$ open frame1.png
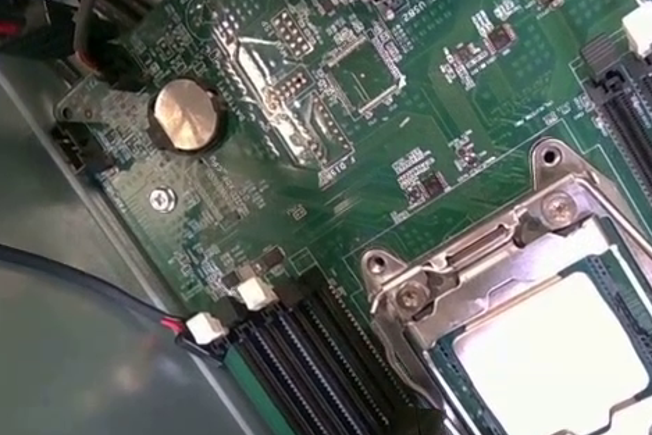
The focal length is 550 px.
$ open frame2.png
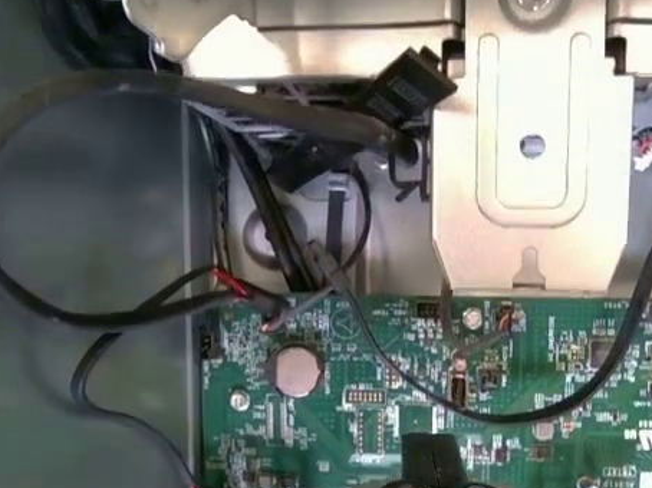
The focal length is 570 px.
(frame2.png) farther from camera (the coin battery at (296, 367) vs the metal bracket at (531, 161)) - the coin battery
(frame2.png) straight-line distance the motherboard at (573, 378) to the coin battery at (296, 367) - 111mm
